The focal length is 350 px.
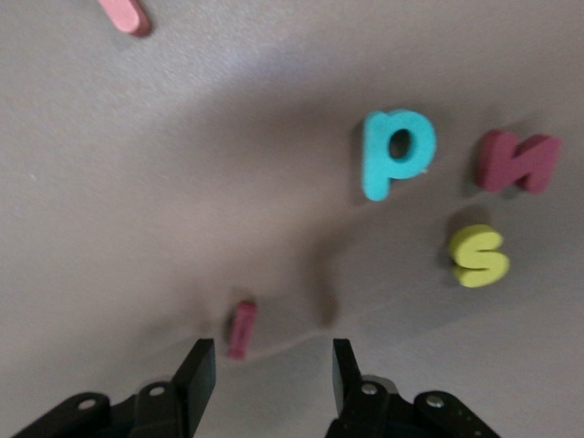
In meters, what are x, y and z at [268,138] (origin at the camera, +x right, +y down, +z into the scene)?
(-0.010, -0.031, 0.130)

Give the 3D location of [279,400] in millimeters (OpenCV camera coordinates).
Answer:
(-8, 88, 176)

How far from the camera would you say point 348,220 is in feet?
0.47

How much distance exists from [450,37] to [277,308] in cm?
12.3

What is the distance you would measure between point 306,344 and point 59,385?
12.1cm

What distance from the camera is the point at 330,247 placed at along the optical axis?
14.7 centimetres

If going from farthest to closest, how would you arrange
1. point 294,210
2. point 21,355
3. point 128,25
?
point 21,355 > point 294,210 > point 128,25

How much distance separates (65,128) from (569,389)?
25.6 centimetres

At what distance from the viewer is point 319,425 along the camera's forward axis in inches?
7.18

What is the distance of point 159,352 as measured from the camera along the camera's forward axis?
16.4 cm

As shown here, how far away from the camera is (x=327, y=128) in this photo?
5.09 inches

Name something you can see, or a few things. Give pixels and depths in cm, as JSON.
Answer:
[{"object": "maroon letter", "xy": [516, 161], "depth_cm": 12.8}]

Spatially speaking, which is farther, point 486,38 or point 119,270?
point 119,270

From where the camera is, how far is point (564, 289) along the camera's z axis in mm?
156

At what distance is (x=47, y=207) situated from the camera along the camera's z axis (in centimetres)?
13.8

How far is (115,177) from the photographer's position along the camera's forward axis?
134 mm

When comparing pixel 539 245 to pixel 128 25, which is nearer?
pixel 128 25

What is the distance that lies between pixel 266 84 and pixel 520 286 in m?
0.14
